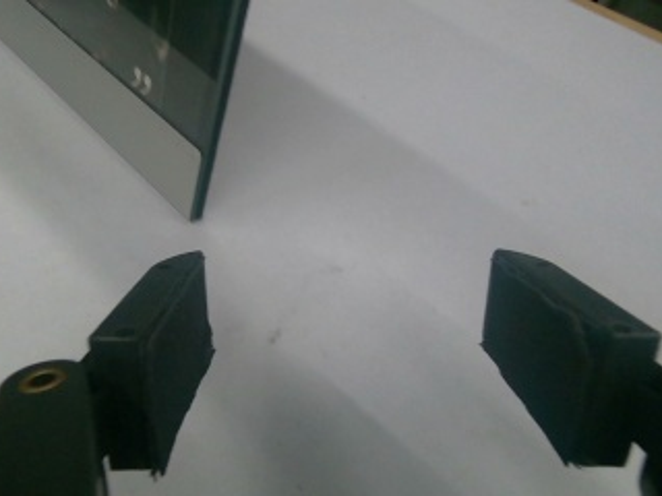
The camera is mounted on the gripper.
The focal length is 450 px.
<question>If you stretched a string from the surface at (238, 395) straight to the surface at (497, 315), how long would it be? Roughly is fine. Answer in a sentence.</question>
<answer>The direct distance between the surface at (238, 395) and the surface at (497, 315) works out to 7 cm.</answer>
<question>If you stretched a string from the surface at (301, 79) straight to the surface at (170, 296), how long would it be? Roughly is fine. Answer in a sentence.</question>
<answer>The direct distance between the surface at (301, 79) and the surface at (170, 296) works out to 18 cm.</answer>
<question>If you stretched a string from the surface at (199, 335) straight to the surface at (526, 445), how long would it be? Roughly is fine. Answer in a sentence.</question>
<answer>The direct distance between the surface at (199, 335) and the surface at (526, 445) works out to 10 cm.</answer>
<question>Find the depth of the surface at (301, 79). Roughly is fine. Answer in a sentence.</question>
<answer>The range from the camera to the surface at (301, 79) is 23 cm.</answer>
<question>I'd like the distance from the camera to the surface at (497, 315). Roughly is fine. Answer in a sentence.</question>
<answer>From the viewpoint of this photo, the surface at (497, 315) is 10 cm away.</answer>
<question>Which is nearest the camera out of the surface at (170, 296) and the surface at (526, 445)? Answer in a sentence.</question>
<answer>Of the surface at (170, 296) and the surface at (526, 445), nearest the camera position is the surface at (170, 296).</answer>
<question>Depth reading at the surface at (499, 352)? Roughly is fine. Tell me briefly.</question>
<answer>The surface at (499, 352) sits 10 cm from the camera.</answer>
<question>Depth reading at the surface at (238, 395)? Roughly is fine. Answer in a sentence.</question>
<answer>From the lens, the surface at (238, 395) is about 12 cm away.</answer>
